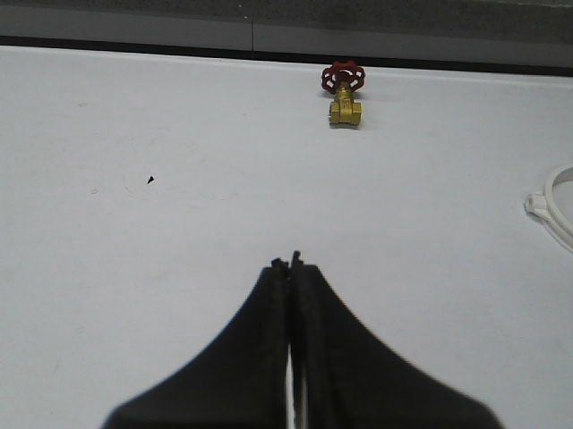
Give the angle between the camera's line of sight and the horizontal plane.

around 50°

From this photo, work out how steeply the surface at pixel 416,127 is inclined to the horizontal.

around 0°

